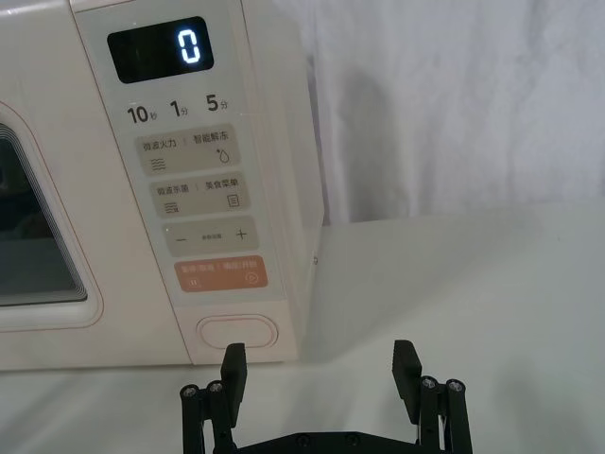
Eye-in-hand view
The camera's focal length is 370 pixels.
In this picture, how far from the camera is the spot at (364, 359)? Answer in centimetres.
roughly 27.2 centimetres
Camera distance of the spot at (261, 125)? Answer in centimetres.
roughly 20.1 centimetres
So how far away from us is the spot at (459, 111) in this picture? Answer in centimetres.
roughly 49.7 centimetres
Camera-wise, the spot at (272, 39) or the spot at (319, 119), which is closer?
the spot at (272, 39)
